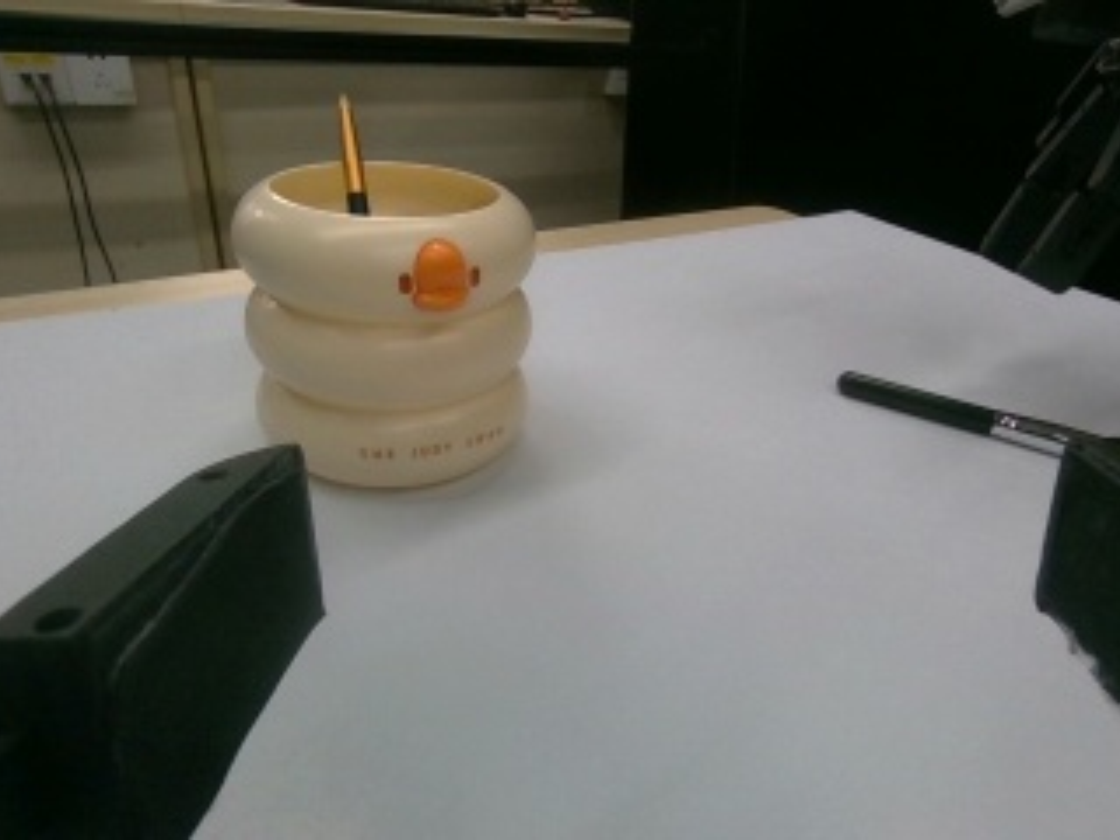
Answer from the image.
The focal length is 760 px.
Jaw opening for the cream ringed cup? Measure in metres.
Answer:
0.097 m
